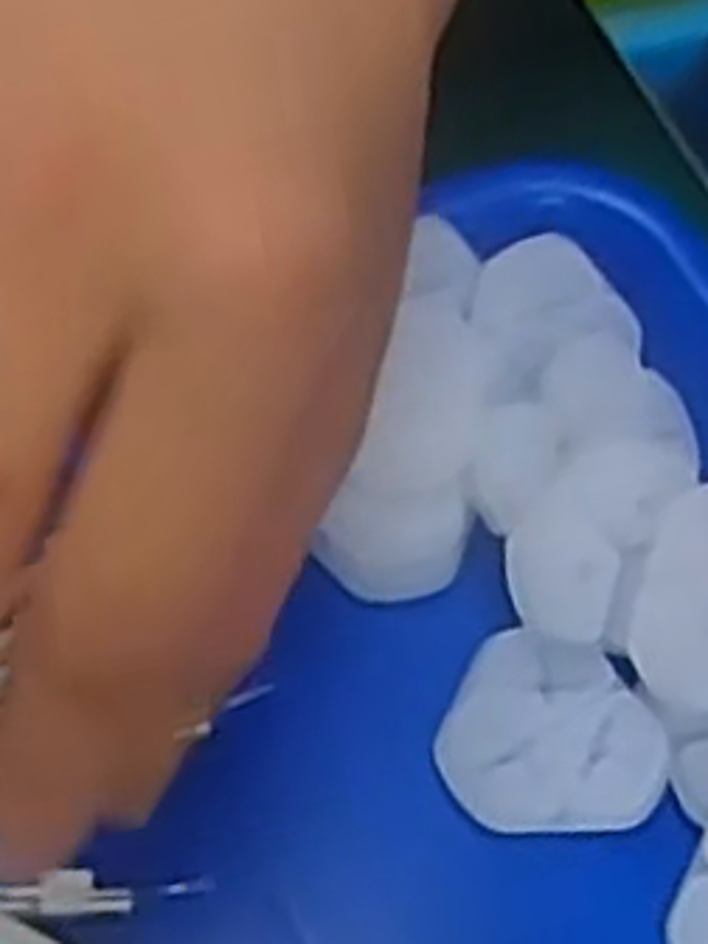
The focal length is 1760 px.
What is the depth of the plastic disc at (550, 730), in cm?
29.1
